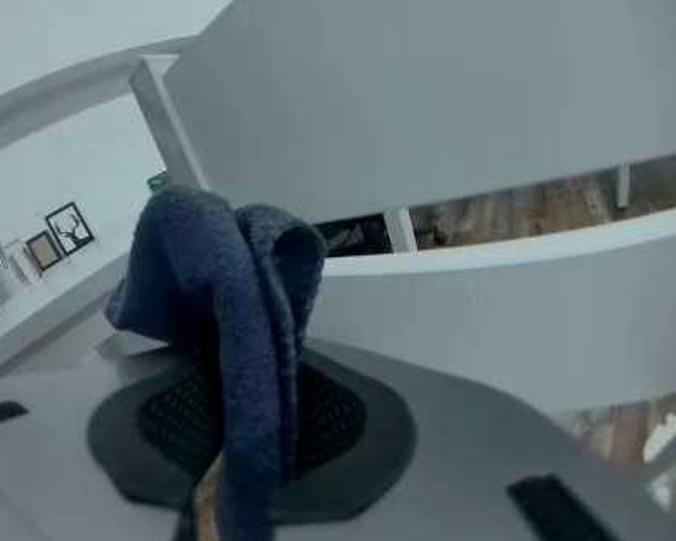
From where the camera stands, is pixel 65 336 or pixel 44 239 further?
pixel 44 239

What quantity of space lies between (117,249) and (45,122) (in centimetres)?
68.3

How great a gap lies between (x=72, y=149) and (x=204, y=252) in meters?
1.29

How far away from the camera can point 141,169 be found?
859 mm

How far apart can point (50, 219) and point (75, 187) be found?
18.4 cm

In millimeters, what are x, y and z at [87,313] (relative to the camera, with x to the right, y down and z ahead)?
(-226, 54, 167)

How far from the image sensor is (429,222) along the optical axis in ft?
4.60

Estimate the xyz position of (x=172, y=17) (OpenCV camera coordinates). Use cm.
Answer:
(-73.2, -121.4, 65.4)

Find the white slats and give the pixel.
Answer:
(543, 274)

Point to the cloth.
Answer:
(227, 324)

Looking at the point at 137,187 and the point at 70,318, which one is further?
the point at 137,187

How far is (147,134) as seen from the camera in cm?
83.4

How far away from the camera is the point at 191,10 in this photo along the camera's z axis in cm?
70.7

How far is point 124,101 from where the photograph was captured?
2.320ft

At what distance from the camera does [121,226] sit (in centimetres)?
85.4

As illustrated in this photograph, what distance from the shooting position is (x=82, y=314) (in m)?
0.16

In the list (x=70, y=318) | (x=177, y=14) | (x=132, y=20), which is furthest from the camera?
(x=177, y=14)

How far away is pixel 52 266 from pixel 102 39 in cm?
105.0

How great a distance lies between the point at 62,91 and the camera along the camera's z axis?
477mm
